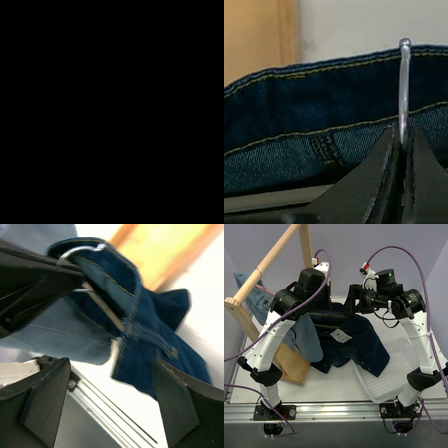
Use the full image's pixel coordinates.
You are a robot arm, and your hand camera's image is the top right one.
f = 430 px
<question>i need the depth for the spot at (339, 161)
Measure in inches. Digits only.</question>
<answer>8.5</answer>
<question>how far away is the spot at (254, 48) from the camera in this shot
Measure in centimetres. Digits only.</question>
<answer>52.3</answer>
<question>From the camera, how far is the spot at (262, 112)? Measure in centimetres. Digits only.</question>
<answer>20.7</answer>
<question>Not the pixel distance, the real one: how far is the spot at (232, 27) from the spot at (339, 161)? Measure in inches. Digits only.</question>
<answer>14.0</answer>
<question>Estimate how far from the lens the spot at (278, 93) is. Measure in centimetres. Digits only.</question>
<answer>20.6</answer>
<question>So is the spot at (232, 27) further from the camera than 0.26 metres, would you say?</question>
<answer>yes</answer>
